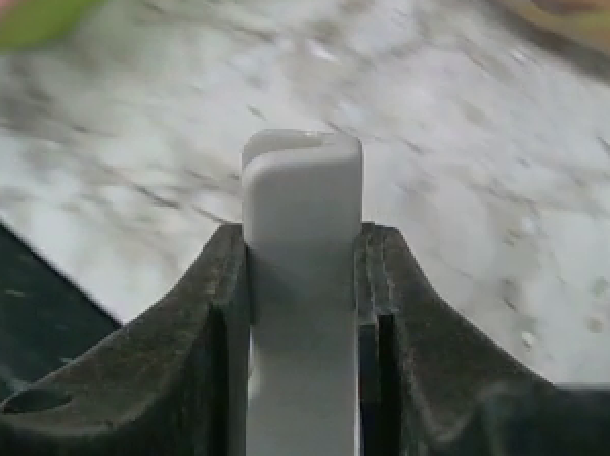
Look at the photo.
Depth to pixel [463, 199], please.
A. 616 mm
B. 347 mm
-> B.
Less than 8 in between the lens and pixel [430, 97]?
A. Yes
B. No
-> B.
